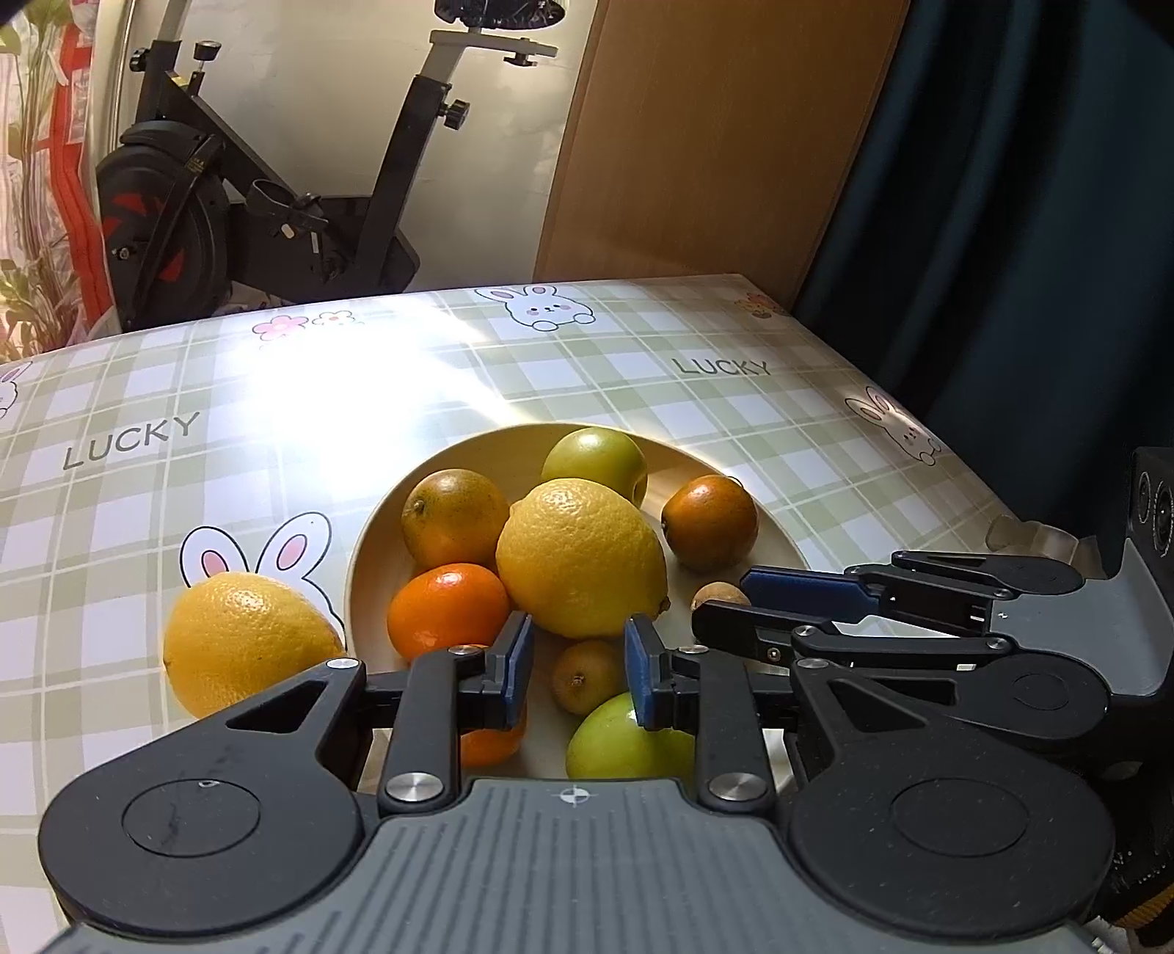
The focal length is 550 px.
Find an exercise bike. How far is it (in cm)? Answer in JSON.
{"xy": [177, 236], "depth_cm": 76.5}
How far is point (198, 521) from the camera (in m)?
0.21
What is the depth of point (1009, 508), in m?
0.37
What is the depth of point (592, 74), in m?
0.43
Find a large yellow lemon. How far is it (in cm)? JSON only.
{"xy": [580, 561], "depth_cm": 17.7}
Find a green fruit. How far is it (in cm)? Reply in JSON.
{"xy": [601, 455], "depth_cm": 22.6}
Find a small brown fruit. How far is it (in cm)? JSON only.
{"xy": [711, 518], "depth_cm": 22.4}
